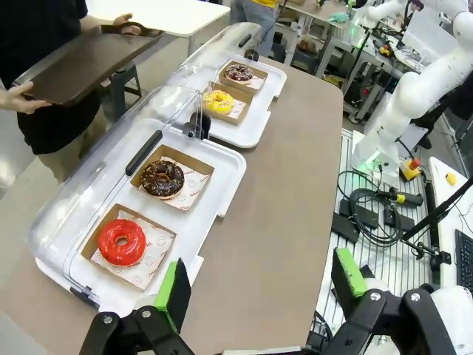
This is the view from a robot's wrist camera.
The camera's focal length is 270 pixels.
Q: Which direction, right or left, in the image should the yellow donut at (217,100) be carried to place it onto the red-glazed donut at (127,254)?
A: left
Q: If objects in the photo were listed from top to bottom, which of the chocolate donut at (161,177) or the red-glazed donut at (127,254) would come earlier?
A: the chocolate donut
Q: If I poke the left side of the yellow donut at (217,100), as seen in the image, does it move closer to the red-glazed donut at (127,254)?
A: no
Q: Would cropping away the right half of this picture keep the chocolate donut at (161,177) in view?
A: yes
